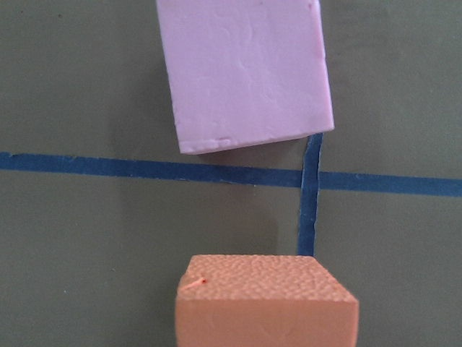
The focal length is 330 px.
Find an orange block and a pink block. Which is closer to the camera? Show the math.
Orange block: pixel (238, 300), depth ≈ 9.0 cm
Pink block: pixel (246, 59), depth ≈ 11.3 cm
Depths: 9.0 < 11.3
Closer: orange block
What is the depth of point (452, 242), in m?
0.169
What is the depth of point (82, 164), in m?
0.166
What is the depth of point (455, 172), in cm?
16.7
